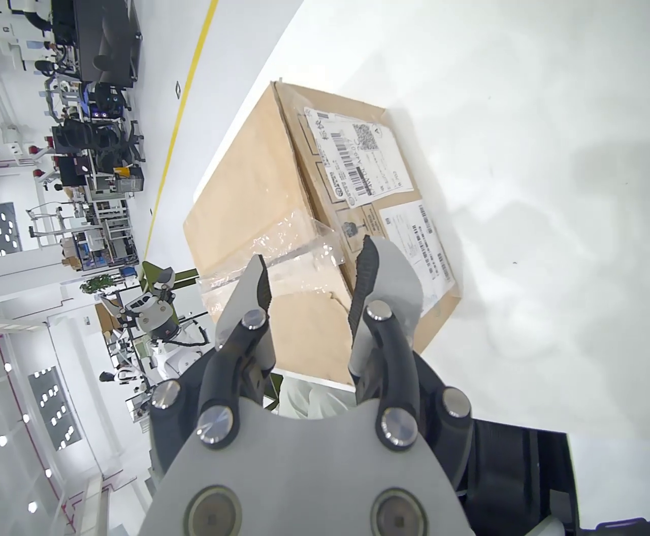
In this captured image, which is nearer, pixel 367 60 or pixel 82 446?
pixel 367 60

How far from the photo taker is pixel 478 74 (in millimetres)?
202

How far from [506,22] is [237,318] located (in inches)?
11.85

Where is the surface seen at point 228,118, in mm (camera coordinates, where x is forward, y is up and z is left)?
(1655, 981, 612)

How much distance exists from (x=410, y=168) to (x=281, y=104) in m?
0.170

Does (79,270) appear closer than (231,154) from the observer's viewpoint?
No

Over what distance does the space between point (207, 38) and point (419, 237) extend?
2195 millimetres

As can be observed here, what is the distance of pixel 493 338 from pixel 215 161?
656 millimetres

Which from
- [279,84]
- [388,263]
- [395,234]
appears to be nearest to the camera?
[388,263]

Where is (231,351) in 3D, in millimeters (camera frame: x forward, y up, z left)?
(77, -30, 28)

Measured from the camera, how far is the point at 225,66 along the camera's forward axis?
1.520 m

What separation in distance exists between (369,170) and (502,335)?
0.228m

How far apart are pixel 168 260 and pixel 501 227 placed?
451.7 cm

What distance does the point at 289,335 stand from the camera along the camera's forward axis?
0.816 feet

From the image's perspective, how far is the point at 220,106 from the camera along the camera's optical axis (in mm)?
1698

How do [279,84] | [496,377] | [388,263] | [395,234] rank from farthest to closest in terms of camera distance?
[496,377], [395,234], [279,84], [388,263]

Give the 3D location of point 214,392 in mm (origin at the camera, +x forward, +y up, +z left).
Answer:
(64, -36, 28)

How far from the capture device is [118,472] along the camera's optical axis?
4635 millimetres

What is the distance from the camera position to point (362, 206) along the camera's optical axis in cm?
19.7

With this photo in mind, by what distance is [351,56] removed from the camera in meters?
0.280

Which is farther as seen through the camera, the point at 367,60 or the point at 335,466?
the point at 367,60

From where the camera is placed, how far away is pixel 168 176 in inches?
117.40

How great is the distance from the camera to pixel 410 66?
239 millimetres
